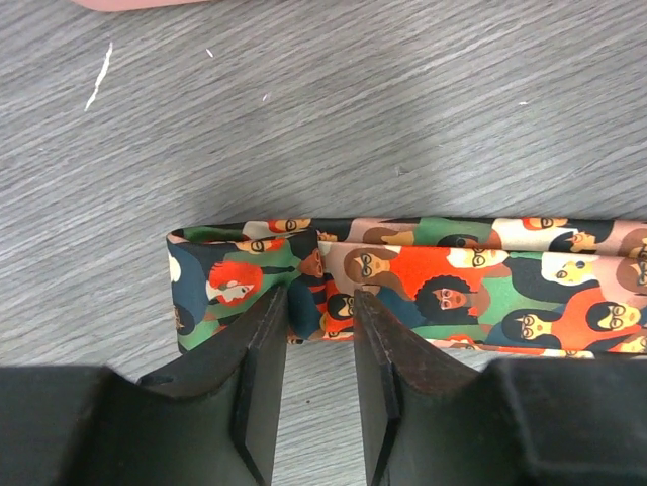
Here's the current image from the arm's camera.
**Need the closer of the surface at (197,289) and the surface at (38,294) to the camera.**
The surface at (197,289).

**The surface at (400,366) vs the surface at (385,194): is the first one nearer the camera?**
Yes.

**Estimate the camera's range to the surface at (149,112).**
Approx. 0.158m.

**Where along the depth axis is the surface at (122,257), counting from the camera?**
Approx. 0.168m.

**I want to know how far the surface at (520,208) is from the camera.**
Approx. 0.152m.

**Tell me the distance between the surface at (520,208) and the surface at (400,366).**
Approx. 0.096m.

